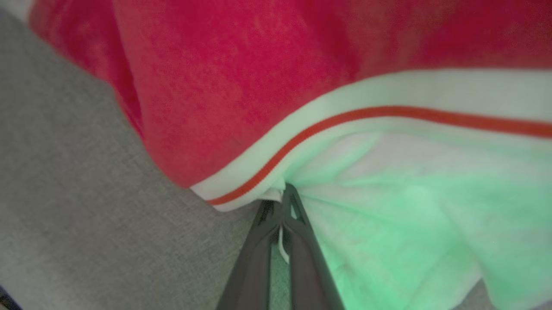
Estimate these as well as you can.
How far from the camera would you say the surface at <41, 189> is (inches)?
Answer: I'd estimate 3.3in.
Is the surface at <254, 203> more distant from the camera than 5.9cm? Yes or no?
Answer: Yes
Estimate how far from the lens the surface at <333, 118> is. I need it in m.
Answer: Roughly 0.075m from the viewpoint.
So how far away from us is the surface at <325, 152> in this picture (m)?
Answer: Close to 0.079m.
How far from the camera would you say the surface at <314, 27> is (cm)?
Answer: It's roughly 6.8cm from the lens.
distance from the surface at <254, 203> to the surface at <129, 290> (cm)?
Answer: It comes to 7.3cm.
